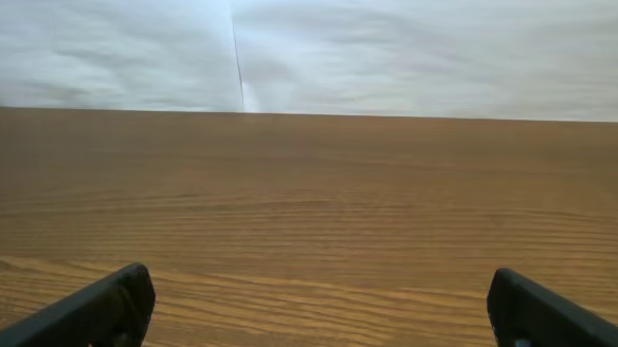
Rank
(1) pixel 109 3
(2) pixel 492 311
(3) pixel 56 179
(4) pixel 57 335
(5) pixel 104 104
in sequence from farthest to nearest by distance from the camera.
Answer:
1. (5) pixel 104 104
2. (1) pixel 109 3
3. (3) pixel 56 179
4. (2) pixel 492 311
5. (4) pixel 57 335

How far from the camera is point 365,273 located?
31.9cm

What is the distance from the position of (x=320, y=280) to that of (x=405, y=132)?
336 mm

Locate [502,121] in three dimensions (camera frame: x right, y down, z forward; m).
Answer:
(0.333, -0.090, 0.587)

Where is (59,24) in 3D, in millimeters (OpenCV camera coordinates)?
(-443, -265, 630)

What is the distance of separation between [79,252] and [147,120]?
0.346 meters

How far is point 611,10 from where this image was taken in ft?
1.599

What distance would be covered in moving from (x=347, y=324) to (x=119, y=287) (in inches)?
8.85

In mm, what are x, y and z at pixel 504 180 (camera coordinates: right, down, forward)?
(253, 9, 439)

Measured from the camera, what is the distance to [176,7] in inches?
22.90

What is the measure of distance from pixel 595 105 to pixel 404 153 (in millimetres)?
347

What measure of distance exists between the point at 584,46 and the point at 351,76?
0.357 meters

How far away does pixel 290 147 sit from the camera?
0.534m

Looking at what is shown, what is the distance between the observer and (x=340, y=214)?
395 mm

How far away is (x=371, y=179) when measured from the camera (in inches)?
17.78

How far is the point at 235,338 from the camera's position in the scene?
26.9 centimetres

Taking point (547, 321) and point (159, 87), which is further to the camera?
point (159, 87)

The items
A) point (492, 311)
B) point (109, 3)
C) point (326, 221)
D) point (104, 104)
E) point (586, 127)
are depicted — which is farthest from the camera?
point (104, 104)

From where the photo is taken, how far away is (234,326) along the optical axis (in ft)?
0.909

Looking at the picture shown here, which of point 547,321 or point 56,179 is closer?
point 547,321

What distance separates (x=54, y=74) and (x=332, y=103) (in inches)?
21.40

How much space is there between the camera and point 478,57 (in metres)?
0.548

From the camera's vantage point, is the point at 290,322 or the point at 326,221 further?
the point at 326,221
